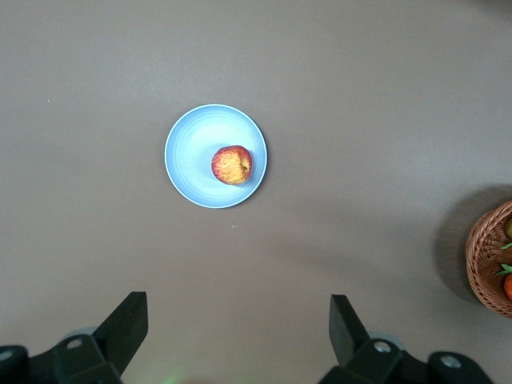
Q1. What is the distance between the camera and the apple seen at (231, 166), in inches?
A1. 21.6 inches

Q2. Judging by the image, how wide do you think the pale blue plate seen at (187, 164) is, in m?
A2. 0.203 metres

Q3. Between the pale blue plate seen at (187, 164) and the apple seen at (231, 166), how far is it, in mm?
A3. 118 millimetres

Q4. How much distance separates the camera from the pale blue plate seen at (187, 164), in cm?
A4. 62.0 centimetres

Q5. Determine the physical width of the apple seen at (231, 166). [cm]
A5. 7.4 centimetres

